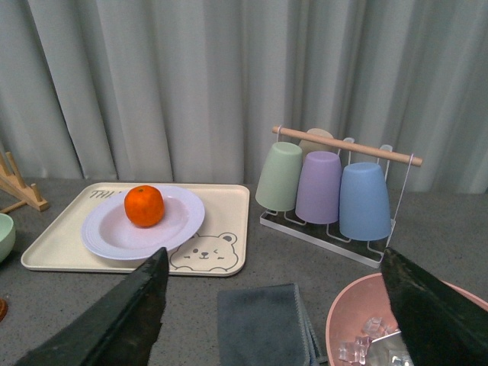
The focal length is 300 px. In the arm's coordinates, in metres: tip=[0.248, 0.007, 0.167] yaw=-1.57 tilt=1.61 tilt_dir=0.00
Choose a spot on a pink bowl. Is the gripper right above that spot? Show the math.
Pink bowl: pixel (359, 319)
Going straight down, the gripper lands: below the picture
Gap right in the picture ≈ 0.123 m
Gap up in the picture ≈ 0.169 m
Picture right, in the arm's axes = (cos(yaw), sin(yaw)) = (cos(-1.57), sin(-1.57)) = (0.001, -1.000)
Picture up, in the arm's axes = (-sin(yaw), cos(yaw)) = (1.000, 0.001)
Move = gap right × picture right + gap up × picture up = 0.123 × (0.001, -1.000) + 0.169 × (1.000, 0.001) = (0.169, -0.123) m
New position = tip + move = (0.248, 0.007) + (0.169, -0.123) = (0.417, -0.116) m
Distance to move = √(0.169² + (-0.123)²) = 0.209 m
Lined up (within 0.02 m)? 0.209 ≥ 0.02, so no
